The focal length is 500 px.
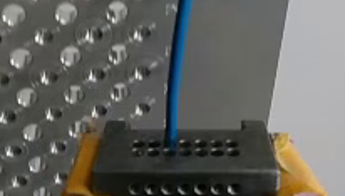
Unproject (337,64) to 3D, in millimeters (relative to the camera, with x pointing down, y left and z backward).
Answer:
(-71, -347, -1056)

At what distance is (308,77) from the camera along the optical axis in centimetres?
106.8

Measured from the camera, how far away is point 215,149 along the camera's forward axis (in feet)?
0.382

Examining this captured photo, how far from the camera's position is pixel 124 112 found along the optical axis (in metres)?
0.230

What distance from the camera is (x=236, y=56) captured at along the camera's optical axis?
220 millimetres

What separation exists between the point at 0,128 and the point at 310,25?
0.852 metres

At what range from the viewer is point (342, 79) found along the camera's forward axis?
108.1cm

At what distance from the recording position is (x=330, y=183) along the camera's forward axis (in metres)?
1.280

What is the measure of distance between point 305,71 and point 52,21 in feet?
3.012

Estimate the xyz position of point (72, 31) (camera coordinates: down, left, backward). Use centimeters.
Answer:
(-2.7, 4.0, -20.2)

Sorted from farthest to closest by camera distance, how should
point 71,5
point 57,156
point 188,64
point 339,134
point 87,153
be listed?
1. point 339,134
2. point 57,156
3. point 188,64
4. point 71,5
5. point 87,153

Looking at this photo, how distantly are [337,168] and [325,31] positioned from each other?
41.0 centimetres

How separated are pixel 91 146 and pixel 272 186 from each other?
0.045 meters

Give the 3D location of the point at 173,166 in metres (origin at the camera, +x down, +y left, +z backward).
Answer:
(0.015, 0.000, -0.110)

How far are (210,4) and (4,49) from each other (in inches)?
3.35

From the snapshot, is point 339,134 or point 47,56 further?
point 339,134

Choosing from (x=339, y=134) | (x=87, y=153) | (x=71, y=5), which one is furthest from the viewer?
(x=339, y=134)

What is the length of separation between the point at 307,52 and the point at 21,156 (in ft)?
2.857

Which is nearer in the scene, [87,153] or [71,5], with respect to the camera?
[87,153]

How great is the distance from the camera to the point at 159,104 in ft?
0.753

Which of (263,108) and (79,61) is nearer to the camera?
(79,61)

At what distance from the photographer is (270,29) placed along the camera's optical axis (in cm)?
21.4

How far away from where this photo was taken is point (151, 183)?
0.110m
